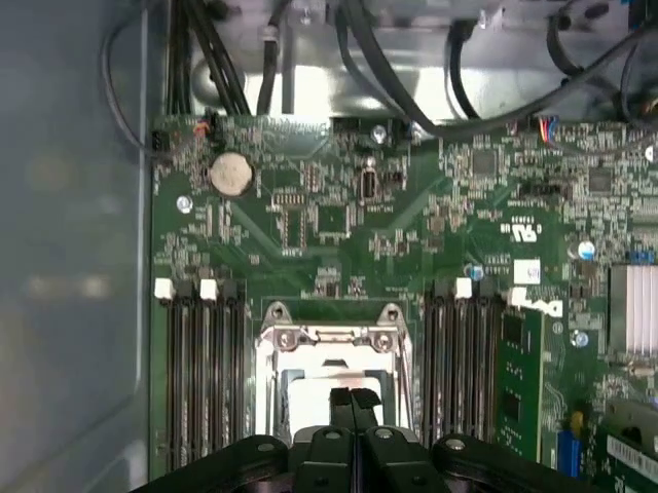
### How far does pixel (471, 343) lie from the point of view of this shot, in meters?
I'd estimate 0.196 m.

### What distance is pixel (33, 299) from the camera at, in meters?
Its depth is about 0.124 m.

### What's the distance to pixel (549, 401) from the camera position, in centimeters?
It's 19.9 cm away.

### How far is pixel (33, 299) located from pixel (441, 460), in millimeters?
About 128 mm apart.

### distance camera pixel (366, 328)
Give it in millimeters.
Depth: 194 mm.

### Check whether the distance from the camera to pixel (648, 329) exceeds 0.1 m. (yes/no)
Yes

